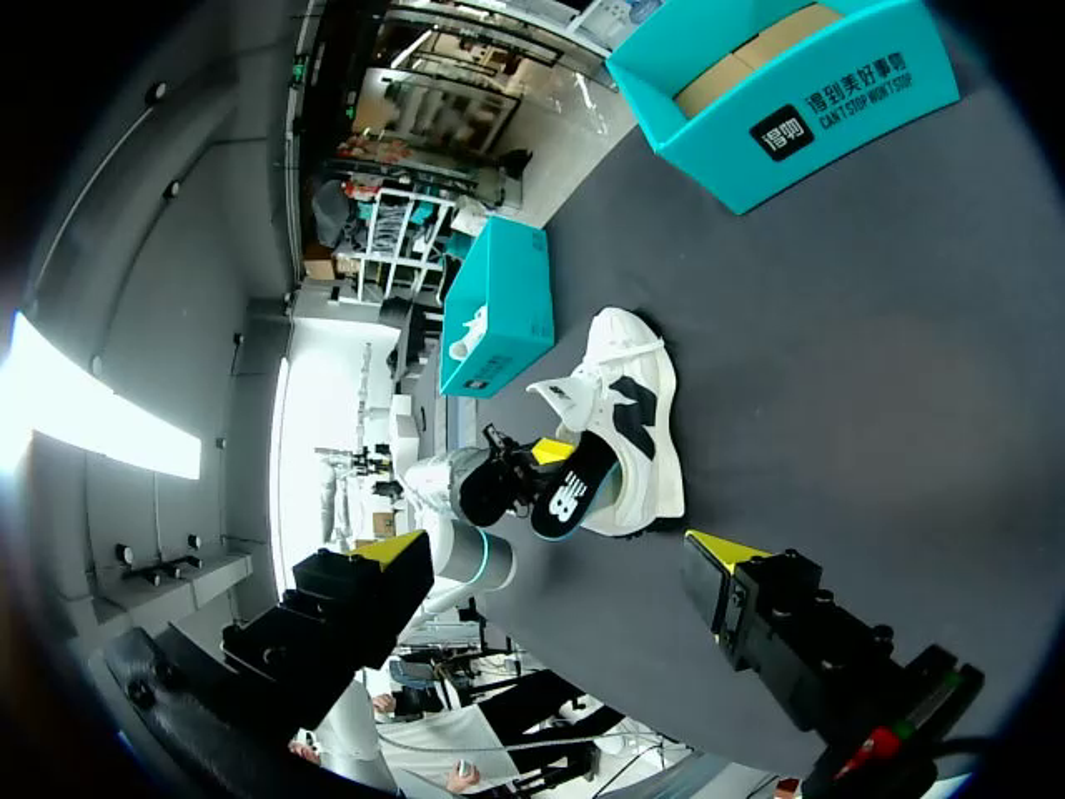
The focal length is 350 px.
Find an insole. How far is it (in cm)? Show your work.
Pixel: (568, 498)
Edge pixels: (556, 476), (592, 501)
Span in pixels = sqrt((592 - 556)**2 + (501 - 476)**2) = 44 px
Actual span ~ 4.3 cm
Distance from the camera = focal length * actual span / span in pixels = 350 * 4.3 / 44 = 34.2 cm
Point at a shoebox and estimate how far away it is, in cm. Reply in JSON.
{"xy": [505, 275], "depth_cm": 63.5}
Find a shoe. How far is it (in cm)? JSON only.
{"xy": [616, 400], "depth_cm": 38.2}
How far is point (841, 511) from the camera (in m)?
0.218
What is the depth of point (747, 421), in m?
0.315
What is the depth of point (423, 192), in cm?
274.1
